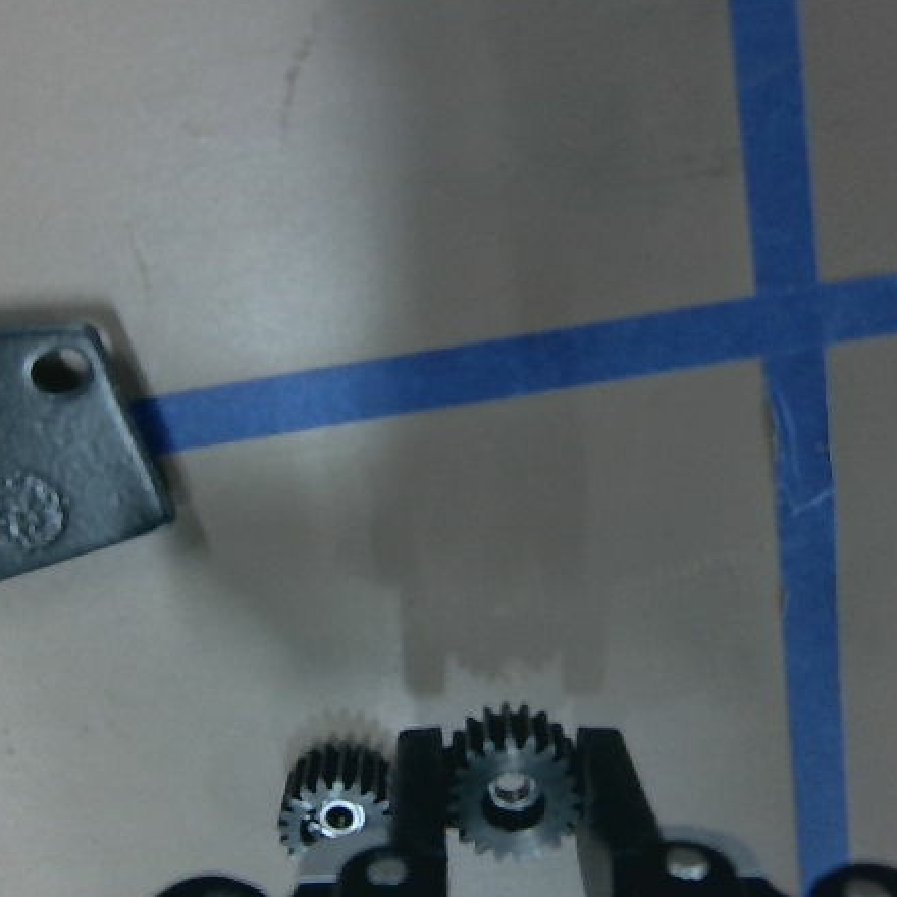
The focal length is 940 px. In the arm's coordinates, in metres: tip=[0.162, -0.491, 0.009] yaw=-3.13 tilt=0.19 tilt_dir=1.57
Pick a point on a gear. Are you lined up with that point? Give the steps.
Gear: pixel (514, 800)
Where the gripper would land: (508, 786)
Gap right in the picture ~ 0.001 m
Gap up in the picture ~ 0.003 m
Picture right, in the arm's axes = (cos(yaw), sin(yaw)) = (cos(-3.13), sin(-3.13)) = (-1.000, -0.012)
Picture up, in the arm's axes = (-sin(yaw), cos(yaw)) = (0.012, -1.000)
Move = gap right * picture right + gap up * picture up = 0.001 * (-1.000, -0.012) + 0.003 * (0.012, -1.000) = (-0.001, -0.003) m
New position = tip + move = (0.162, -0.491) + (-0.001, -0.003) = (0.161, -0.494) m
Distance to move = sqrt((-0.001)**2 + (-0.003)**2) = 0.003 m
Lined up (within 0.02 m)? 0.003 < 0.02, so yes
